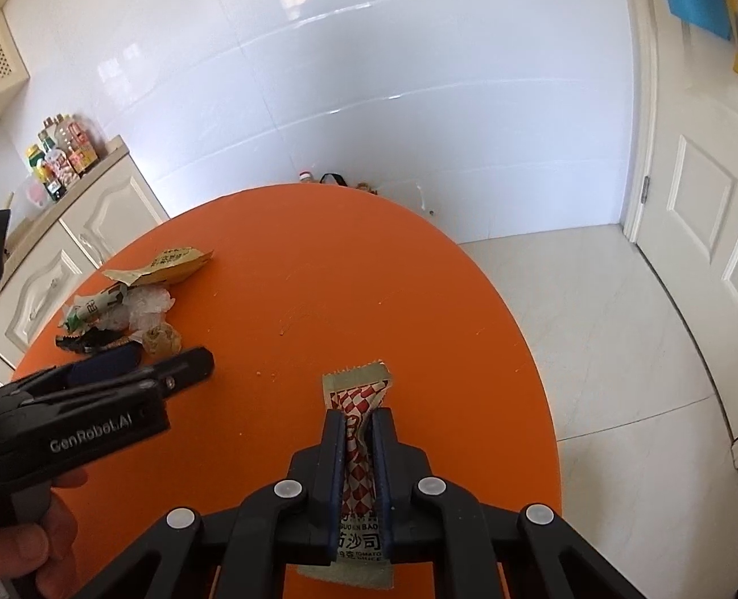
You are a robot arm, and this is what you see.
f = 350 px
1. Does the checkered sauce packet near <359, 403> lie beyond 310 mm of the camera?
No.
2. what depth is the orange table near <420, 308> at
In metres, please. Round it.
0.17 m.
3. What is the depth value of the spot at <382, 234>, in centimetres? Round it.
23 cm.
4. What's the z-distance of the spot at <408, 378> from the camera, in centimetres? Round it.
15 cm.
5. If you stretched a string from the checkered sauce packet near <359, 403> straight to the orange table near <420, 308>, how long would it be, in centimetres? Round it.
7 cm.
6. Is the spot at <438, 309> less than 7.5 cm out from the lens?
No.
